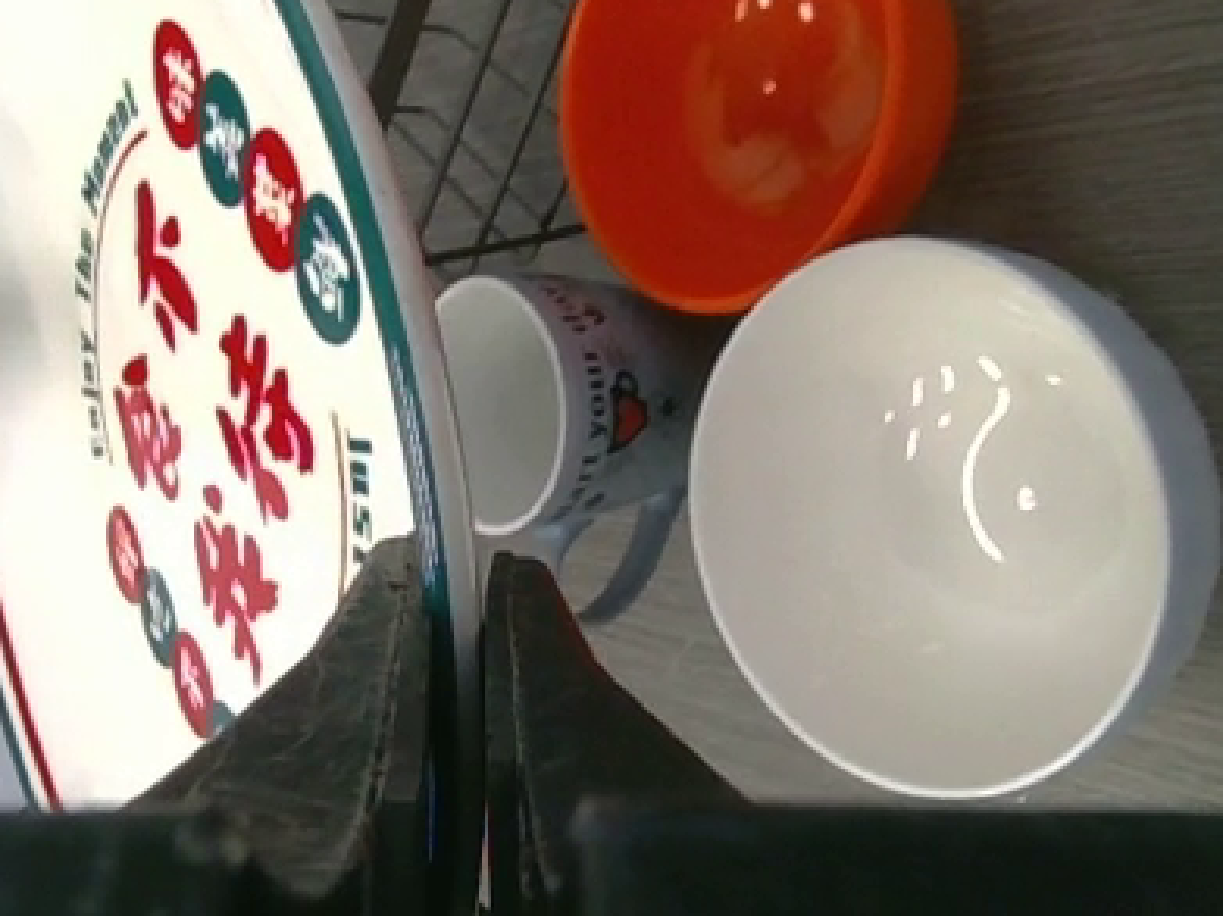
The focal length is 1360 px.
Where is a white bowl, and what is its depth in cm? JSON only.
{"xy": [955, 476], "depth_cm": 30.0}
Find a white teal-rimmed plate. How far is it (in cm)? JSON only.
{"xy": [182, 298], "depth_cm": 20.3}
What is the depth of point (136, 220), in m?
0.21
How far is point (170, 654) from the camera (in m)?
0.23
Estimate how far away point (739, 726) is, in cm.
41.2
